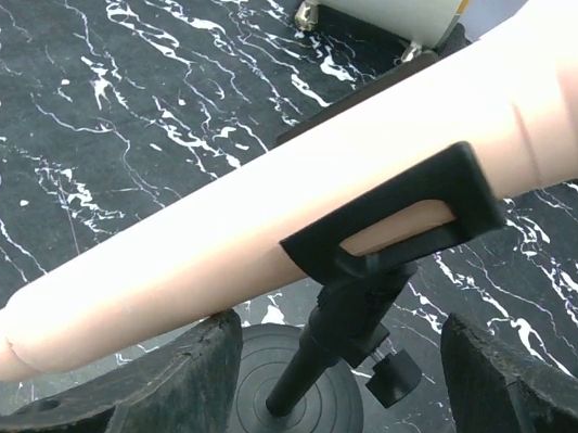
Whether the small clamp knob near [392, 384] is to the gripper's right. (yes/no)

Yes.

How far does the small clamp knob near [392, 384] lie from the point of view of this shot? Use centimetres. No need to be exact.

Approx. 17 cm.

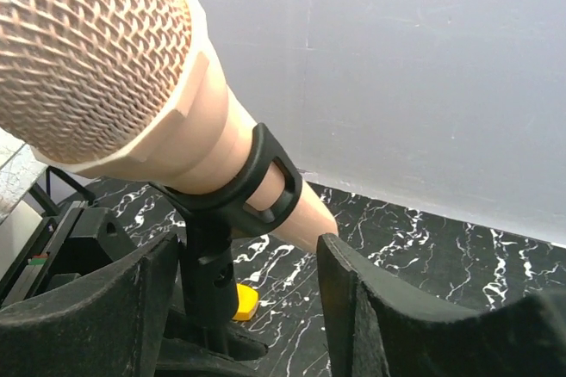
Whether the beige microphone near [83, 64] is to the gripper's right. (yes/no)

No.

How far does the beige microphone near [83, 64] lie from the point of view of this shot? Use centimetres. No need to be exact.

Approx. 6 cm.

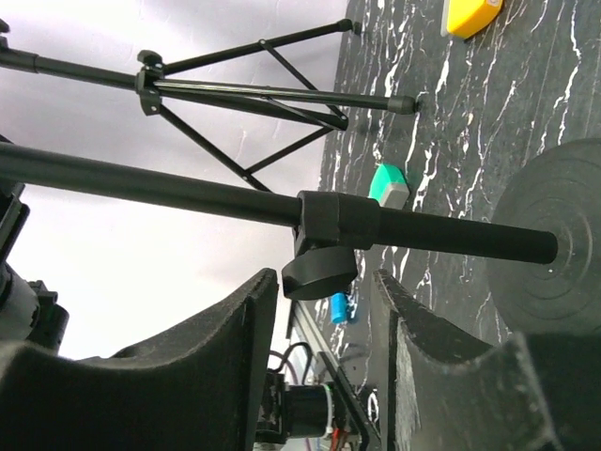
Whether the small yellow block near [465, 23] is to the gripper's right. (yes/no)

Yes.

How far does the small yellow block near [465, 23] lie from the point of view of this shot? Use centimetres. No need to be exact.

Approx. 30 cm.

